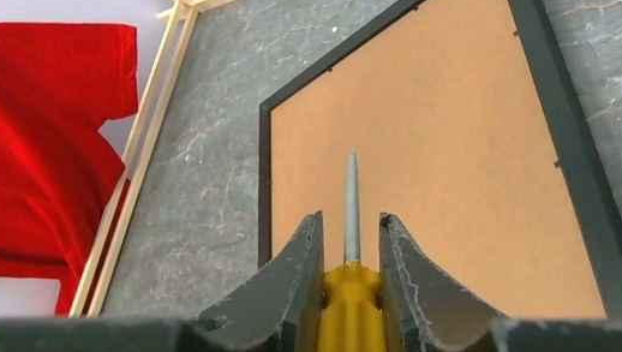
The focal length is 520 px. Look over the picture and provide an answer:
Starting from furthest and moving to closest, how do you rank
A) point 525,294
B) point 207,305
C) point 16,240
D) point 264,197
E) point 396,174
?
point 16,240 → point 207,305 → point 264,197 → point 396,174 → point 525,294

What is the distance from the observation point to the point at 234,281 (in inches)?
24.18

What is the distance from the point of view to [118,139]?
0.88 metres

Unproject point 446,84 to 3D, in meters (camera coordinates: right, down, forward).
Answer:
(0.114, -0.077, 0.429)

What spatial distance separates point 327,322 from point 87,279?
0.85 meters

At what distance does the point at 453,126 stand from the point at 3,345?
40.1 centimetres

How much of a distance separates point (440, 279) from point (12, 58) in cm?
73.9

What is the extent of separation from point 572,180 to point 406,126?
162mm

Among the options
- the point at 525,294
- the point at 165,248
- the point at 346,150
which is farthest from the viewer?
the point at 165,248

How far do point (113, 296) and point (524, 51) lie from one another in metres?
0.73

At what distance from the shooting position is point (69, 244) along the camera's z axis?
33.67 inches

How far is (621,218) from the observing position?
0.990 ft

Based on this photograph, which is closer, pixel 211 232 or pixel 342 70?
pixel 342 70

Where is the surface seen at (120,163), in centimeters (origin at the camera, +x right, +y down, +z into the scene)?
(-30.1, -1.9, 85.7)

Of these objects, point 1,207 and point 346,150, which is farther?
point 1,207

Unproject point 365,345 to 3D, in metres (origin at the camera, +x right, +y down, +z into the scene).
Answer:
(0.011, 0.033, 0.101)

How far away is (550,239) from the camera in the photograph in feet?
1.06

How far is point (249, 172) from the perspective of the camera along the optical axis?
66.1cm

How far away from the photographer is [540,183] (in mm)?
338

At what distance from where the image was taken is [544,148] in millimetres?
343

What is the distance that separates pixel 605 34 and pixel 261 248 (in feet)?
1.26

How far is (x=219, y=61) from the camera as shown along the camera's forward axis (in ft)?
2.69

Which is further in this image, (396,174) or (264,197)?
(264,197)
